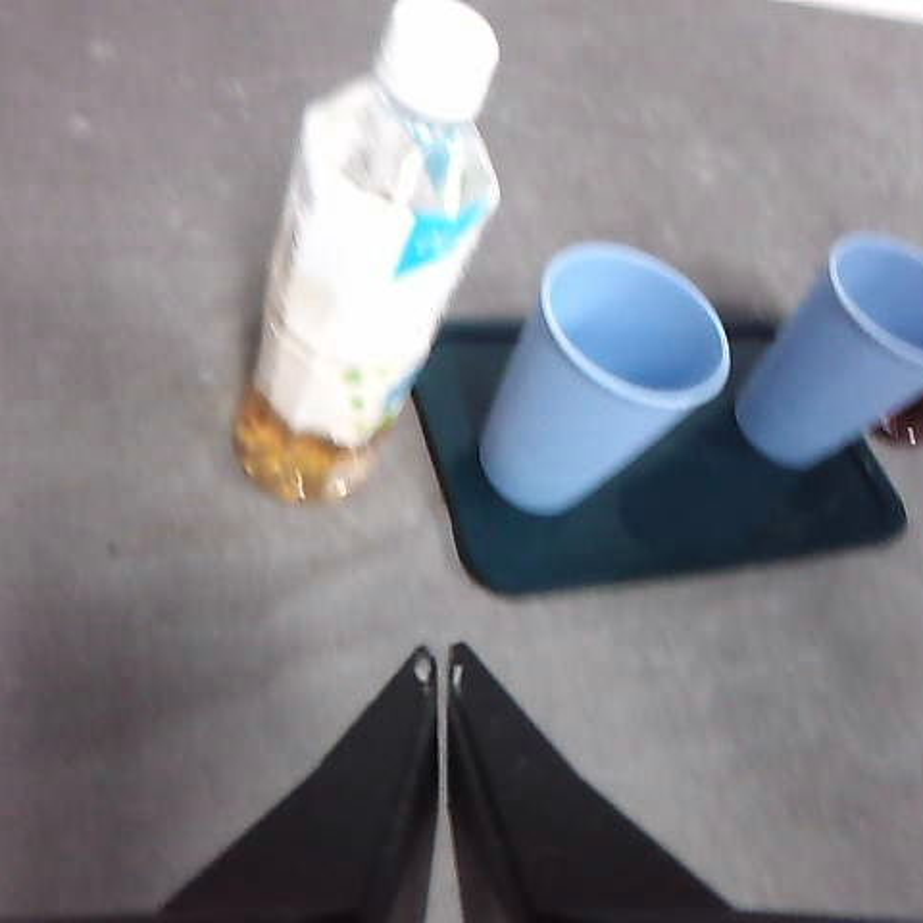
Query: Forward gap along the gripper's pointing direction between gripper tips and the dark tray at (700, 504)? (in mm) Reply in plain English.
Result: Measured along the approach axis, the fingertips are short of the dark tray at (700, 504) by 308 millimetres.
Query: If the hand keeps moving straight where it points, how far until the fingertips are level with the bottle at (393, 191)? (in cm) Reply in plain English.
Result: Moving straight along its axis, the tool tip reaches the level of the bottle at (393, 191) after 15.9 centimetres.
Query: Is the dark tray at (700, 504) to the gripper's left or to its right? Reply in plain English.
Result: With respect to the fingers, the dark tray at (700, 504) is located on the right.
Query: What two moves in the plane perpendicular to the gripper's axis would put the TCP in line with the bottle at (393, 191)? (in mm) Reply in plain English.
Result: The alignment correction needed for the bottle at (393, 191) in the gripper frame is 16 millimetres to the left and 56 millimetres up.
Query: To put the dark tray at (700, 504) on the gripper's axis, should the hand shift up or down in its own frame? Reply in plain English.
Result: In the tool frame, the vertical direction toward the dark tray at (700, 504) is down.
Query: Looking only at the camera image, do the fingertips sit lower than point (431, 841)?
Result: No.
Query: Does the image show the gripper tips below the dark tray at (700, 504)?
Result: Yes.
